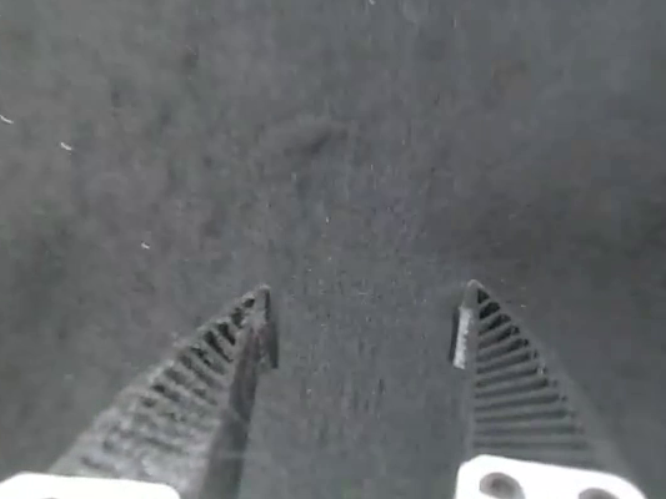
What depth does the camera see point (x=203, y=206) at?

19.9 centimetres

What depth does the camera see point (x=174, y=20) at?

20.2 centimetres

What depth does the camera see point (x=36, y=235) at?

20.4 centimetres

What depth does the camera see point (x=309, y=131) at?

19.6 centimetres

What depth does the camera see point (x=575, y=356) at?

18.5 centimetres

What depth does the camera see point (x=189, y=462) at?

8.4 centimetres

